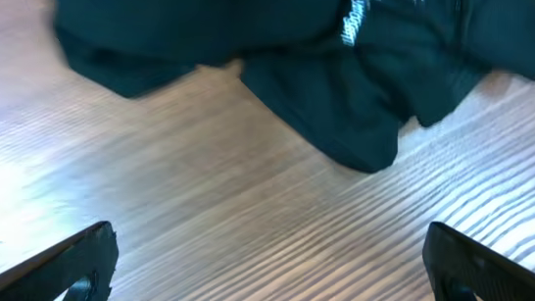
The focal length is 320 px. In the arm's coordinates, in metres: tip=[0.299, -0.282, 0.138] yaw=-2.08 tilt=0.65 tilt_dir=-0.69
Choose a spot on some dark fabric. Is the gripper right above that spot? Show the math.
Dark fabric: at (434, 30)
Spot straight below the gripper: (243, 204)
Offset right in the picture ≈ 0.164 m
Offset up in the picture ≈ 0.149 m
Picture right, in the arm's axes = (cos(yaw), sin(yaw)) = (cos(-2.08), sin(-2.08)) = (-0.487, -0.873)
Picture up, in the arm's axes = (-sin(yaw), cos(yaw)) = (0.873, -0.487)
Move = offset right × picture right + offset up × picture up = 0.164 × (-0.487, -0.873) + 0.149 × (0.873, -0.487) = (0.050, -0.216) m
Target = tip + move = (0.299, -0.282) + (0.050, -0.216) = (0.349, -0.498) m
Distance to move = √(0.050² + (-0.216)²) = 0.222 m
Lined up (within 0.02 m)? 0.222 ≥ 0.02, so no
